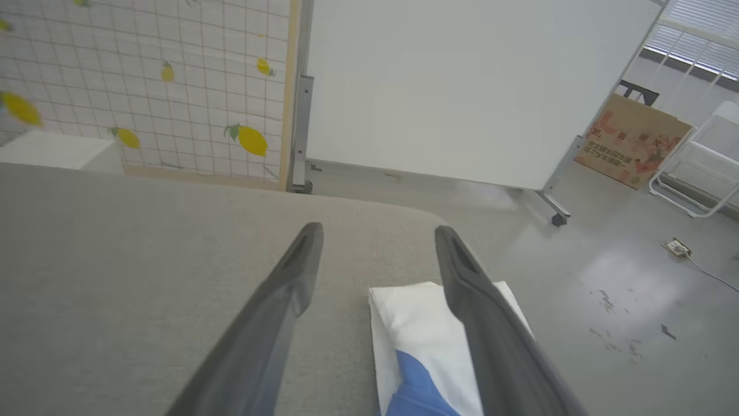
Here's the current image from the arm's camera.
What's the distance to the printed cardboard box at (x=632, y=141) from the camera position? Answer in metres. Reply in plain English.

From the lens, the printed cardboard box at (x=632, y=141) is about 1.928 metres away.

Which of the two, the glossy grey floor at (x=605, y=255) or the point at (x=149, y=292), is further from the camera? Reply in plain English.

Between the glossy grey floor at (x=605, y=255) and the point at (x=149, y=292), the more distant from the lens is the glossy grey floor at (x=605, y=255).

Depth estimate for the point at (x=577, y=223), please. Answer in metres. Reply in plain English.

From the viewpoint of this photo, the point at (x=577, y=223) is 1.302 metres away.

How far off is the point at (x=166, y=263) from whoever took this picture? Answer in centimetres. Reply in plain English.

The point at (x=166, y=263) has a depth from the camera of 26.7 centimetres.

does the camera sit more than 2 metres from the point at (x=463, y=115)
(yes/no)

no

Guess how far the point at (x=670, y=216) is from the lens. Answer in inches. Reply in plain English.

From the viewpoint of this photo, the point at (x=670, y=216) is 66.8 inches away.

